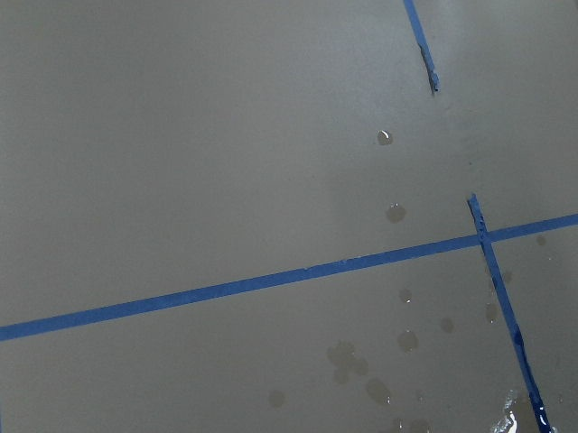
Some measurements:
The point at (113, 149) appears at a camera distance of 34.5 centimetres.
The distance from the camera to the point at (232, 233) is 34.4 centimetres.
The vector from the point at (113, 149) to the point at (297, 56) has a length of 18.7 centimetres.
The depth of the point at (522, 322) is 36.6 centimetres.
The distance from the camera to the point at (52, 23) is 36.4 centimetres.
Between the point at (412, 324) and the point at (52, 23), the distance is 40.2 centimetres.
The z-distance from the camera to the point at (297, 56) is 39.6 centimetres.
